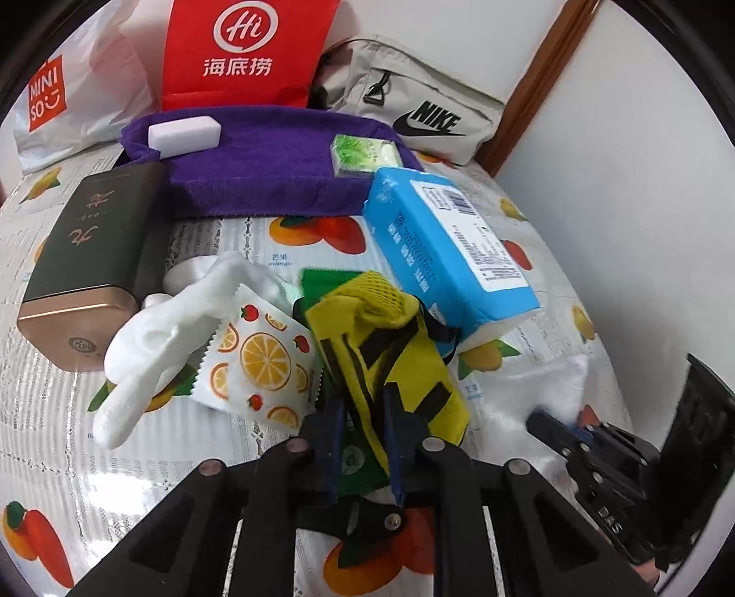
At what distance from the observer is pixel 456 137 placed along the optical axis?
0.41 metres

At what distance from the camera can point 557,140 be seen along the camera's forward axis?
43.6cm

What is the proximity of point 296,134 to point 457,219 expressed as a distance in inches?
10.40

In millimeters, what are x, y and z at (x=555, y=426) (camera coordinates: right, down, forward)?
(128, 72, 146)

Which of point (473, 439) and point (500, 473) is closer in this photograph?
point (500, 473)

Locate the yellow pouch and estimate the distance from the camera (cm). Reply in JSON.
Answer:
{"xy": [391, 358], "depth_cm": 13.0}

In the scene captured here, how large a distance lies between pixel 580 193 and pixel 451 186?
45.4 centimetres

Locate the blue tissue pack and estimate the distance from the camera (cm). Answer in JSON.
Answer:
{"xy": [450, 261], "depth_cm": 17.3}

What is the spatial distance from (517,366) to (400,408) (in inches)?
6.91

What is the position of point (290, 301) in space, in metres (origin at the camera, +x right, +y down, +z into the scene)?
(-0.049, -0.012, 0.184)

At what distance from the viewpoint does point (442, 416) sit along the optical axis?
0.14m

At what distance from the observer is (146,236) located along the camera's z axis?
4.43 inches

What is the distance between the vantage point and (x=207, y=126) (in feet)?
0.73

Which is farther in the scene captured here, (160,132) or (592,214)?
(592,214)

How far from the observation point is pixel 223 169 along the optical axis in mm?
231

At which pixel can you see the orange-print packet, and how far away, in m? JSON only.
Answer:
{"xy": [257, 362], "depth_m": 0.120}

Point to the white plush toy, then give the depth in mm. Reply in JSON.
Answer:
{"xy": [152, 345], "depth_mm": 89}

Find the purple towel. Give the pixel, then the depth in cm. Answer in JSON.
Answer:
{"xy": [257, 169], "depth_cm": 24.6}

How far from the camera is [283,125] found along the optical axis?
1.009 feet

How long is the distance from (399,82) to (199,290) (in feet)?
1.39

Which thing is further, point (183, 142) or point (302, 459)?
point (183, 142)

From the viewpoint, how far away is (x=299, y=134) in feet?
1.04
